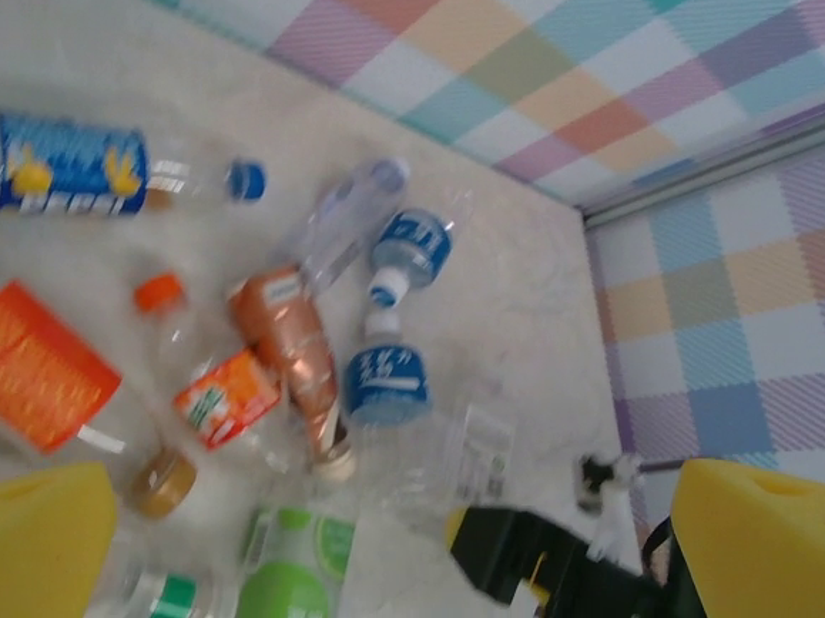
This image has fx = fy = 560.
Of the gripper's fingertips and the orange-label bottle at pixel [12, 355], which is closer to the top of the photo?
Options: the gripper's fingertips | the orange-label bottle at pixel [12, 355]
the orange-label bottle at pixel [12, 355]
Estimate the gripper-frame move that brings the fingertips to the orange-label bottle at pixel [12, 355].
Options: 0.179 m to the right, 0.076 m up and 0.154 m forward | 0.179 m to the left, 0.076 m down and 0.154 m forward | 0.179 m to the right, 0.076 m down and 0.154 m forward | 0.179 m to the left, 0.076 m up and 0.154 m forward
0.179 m to the left, 0.076 m down and 0.154 m forward
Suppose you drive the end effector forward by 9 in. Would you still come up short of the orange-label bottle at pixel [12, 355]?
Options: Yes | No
No
